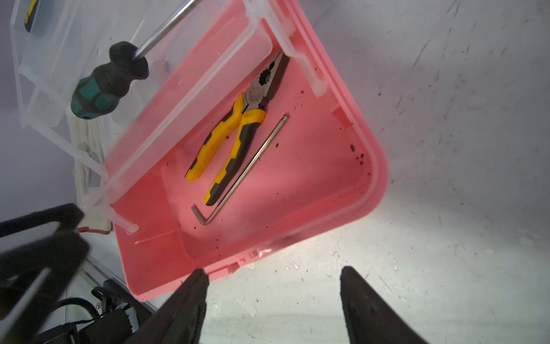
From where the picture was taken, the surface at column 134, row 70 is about 182 millimeters away.
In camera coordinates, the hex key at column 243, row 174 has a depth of 217 millimeters.
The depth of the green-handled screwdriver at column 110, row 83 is 186 millimeters.
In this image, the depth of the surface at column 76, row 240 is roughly 104 millimeters.
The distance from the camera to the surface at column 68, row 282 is 100 millimeters.
